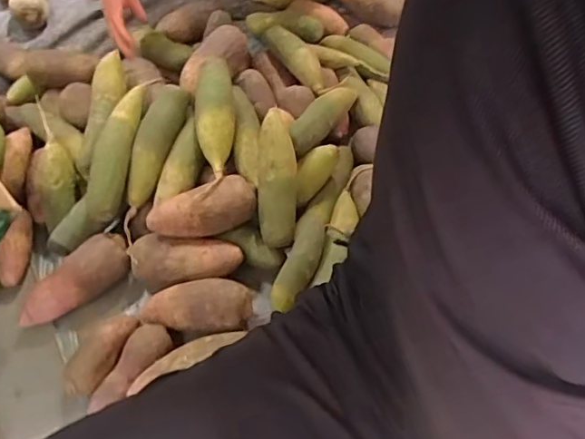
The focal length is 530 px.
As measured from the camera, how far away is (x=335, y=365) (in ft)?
1.31

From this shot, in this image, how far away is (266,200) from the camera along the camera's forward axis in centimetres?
79.8

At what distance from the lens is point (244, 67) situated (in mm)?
961

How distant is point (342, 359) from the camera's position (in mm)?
402

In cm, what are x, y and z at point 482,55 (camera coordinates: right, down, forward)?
(4.9, -4.3, 13.4)

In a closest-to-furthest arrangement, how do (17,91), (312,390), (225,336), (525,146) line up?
(525,146)
(312,390)
(225,336)
(17,91)

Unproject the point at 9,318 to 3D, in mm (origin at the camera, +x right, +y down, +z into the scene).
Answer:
(-450, 158, 861)

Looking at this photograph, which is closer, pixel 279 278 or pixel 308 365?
pixel 308 365

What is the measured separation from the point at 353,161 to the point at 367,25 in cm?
36.4

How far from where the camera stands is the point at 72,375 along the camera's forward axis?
0.76m

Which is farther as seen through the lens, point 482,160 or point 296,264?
point 296,264

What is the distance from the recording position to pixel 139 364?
29.83 inches

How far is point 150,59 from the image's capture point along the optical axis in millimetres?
1013

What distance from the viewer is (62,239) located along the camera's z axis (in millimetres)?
850

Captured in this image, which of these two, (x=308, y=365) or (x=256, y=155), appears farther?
(x=256, y=155)

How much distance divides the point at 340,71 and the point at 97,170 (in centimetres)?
50.7

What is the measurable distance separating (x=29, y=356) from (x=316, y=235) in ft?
1.56

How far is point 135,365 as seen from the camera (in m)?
0.76

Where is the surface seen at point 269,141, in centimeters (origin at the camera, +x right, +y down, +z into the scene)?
(-3.4, -11.7, 78.9)

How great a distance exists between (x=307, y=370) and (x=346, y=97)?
2.111ft

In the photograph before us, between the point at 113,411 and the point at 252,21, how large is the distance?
3.239ft

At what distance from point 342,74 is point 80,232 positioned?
0.57 meters

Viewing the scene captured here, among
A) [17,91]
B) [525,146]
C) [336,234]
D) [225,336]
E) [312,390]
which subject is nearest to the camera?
[525,146]
